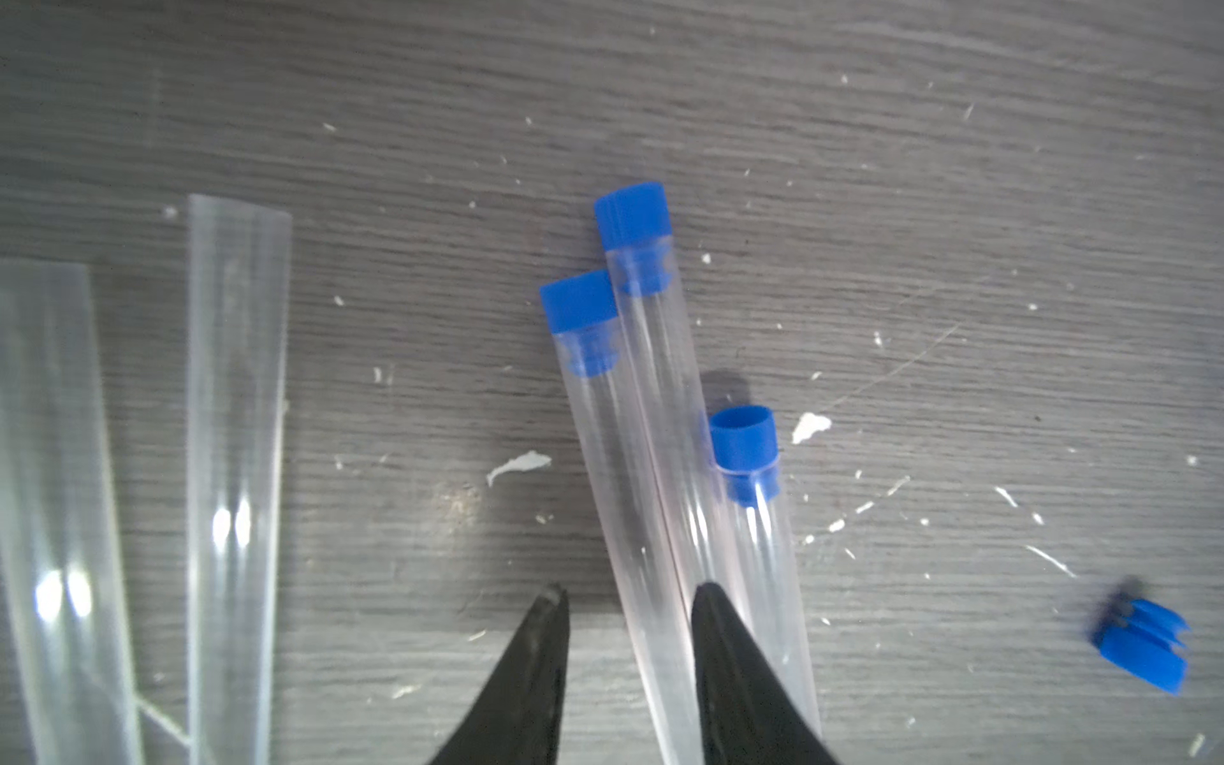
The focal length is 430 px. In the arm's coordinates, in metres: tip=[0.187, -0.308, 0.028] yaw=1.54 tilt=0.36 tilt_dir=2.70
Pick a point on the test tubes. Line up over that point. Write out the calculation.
Test tubes: at (629, 530)
Going straight down, the gripper lands at: (607, 567)
Error right in the image ~ 0.006 m
Error up in the image ~ 0.010 m
Image right, in the arm's axes = (cos(yaw), sin(yaw)) = (cos(1.54), sin(1.54)) = (0.031, 1.000)
Image up, in the arm's axes = (-sin(yaw), cos(yaw)) = (-1.000, 0.031)
Move = error right * image right + error up * image up = 0.006 * (0.031, 1.000) + 0.010 * (-1.000, 0.031) = (-0.010, 0.006) m
Target = tip + move = (0.187, -0.308) + (-0.010, 0.006) = (0.177, -0.302) m
Distance to move = sqrt((-0.010)**2 + 0.006**2) = 0.012 m
Lined up to begin with (within 0.02 m)? 0.012 < 0.02, so yes
